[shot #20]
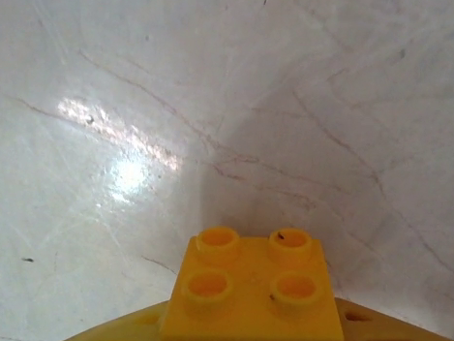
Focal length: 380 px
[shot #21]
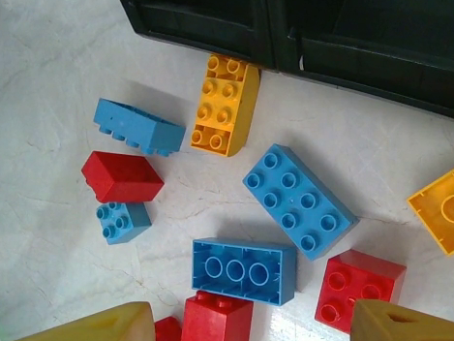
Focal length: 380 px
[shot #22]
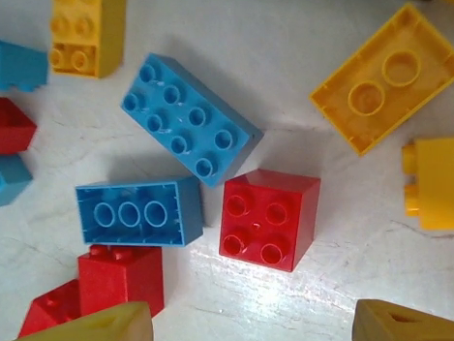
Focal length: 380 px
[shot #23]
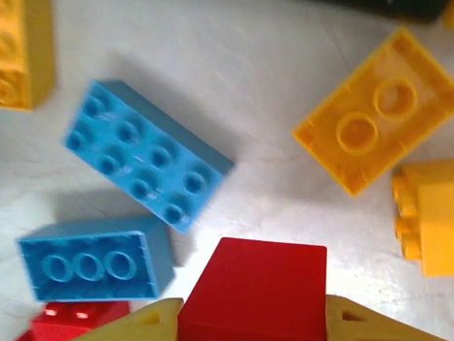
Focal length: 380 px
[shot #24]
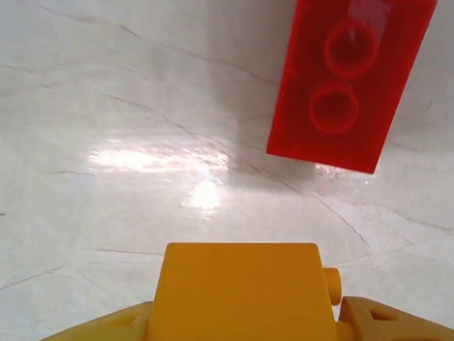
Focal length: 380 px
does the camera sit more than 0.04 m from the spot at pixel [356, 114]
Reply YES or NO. YES
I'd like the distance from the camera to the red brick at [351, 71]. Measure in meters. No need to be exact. 0.10
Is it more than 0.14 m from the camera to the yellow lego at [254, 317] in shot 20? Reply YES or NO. NO
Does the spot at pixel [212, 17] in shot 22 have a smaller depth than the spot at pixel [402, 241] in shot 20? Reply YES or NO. NO
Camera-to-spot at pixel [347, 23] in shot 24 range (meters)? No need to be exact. 0.09
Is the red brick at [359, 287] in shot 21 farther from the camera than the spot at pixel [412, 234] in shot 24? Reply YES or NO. YES
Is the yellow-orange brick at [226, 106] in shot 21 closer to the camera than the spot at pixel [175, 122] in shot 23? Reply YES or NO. NO
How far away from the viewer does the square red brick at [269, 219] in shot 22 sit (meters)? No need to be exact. 0.14
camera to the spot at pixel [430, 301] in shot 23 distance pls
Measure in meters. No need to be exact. 0.15
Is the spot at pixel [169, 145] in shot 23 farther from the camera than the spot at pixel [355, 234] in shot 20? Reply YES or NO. YES
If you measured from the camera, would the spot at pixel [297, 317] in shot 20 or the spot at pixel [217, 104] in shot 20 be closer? spot at pixel [297, 317] in shot 20
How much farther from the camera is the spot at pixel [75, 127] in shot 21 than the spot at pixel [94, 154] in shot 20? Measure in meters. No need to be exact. 0.26
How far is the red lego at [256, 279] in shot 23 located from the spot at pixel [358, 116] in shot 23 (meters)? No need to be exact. 0.07
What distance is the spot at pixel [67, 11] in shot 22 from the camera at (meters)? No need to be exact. 0.20
